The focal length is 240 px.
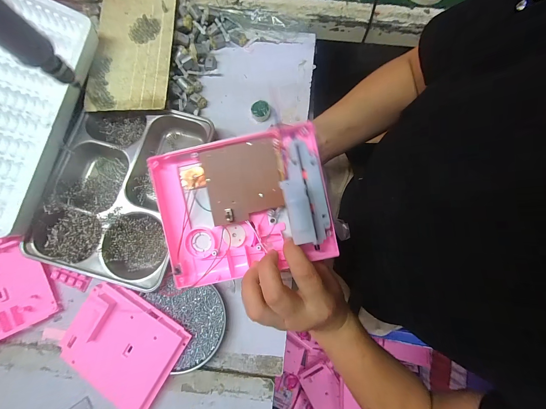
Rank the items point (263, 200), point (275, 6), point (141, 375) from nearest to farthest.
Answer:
point (263, 200)
point (141, 375)
point (275, 6)

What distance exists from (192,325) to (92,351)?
0.136 m

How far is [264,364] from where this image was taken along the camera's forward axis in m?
0.353

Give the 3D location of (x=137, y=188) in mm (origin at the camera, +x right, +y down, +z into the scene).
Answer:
(-216, -26, 377)

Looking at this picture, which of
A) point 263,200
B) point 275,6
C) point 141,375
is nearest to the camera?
point 263,200

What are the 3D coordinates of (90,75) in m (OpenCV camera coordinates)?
(-0.298, -0.211, 0.386)

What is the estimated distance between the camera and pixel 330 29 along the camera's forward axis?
0.468 metres

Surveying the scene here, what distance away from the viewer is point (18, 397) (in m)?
0.336

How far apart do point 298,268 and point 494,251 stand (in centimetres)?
33.6

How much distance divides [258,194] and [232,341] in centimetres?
25.9

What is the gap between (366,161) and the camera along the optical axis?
43.6cm

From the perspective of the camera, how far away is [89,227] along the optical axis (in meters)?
0.352

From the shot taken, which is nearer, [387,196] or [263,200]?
[263,200]

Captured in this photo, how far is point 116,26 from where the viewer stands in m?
0.412

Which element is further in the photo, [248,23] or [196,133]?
[248,23]

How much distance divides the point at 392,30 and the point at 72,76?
534 millimetres

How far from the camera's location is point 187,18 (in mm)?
419

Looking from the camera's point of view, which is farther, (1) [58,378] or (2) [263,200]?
(1) [58,378]

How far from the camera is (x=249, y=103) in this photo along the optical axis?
43.3cm

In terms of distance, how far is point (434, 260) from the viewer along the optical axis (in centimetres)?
38.0

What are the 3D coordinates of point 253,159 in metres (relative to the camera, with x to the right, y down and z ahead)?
(-0.019, -0.044, 0.230)

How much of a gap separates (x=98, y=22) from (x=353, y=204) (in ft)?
1.879

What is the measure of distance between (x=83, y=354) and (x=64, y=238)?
0.166m
